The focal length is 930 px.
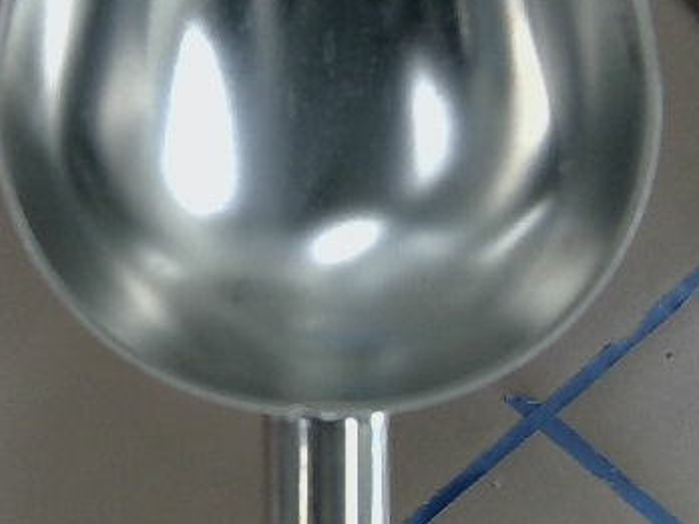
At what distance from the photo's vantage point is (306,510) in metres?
0.120

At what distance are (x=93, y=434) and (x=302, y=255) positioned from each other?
287 millimetres

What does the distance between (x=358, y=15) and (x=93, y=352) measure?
273 millimetres

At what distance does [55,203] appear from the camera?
11.9 centimetres

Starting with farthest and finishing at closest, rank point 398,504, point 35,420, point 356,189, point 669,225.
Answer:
point 398,504 → point 669,225 → point 35,420 → point 356,189

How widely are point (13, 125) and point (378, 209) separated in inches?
2.06

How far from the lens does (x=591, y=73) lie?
0.429 feet

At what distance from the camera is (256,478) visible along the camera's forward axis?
1.310 feet

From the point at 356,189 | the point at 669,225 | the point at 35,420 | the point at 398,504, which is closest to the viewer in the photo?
the point at 356,189

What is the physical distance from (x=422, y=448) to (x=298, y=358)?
0.309 meters

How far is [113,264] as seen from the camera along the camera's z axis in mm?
117

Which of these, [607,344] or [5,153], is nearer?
[5,153]

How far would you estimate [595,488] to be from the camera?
44.8 cm

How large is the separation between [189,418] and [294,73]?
0.953 feet

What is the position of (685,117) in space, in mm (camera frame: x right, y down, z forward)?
(127, -55, 371)

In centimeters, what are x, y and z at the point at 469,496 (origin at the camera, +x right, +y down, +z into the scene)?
(5.4, 10.7, 43.2)

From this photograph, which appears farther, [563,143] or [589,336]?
[589,336]

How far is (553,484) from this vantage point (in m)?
0.441

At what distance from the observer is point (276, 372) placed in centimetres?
11.7

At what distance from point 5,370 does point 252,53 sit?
278 mm

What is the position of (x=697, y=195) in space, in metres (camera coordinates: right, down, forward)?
(0.138, -0.026, 0.388)

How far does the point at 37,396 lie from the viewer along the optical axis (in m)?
0.355

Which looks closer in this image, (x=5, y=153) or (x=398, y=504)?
(x=5, y=153)
